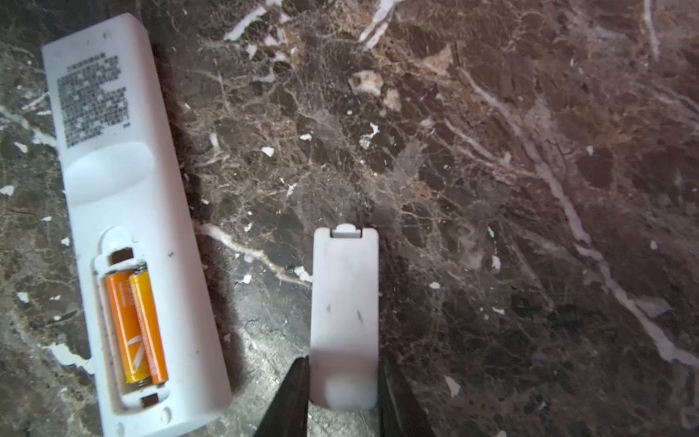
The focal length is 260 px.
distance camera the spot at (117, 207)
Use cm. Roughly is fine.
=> 11 centimetres
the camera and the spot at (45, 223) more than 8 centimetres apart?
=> yes
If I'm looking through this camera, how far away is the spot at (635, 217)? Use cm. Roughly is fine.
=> 12 centimetres
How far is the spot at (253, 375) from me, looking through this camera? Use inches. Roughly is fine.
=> 5 inches
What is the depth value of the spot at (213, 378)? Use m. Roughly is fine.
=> 0.11 metres
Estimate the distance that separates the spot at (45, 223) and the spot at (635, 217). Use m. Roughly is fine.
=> 0.29 metres
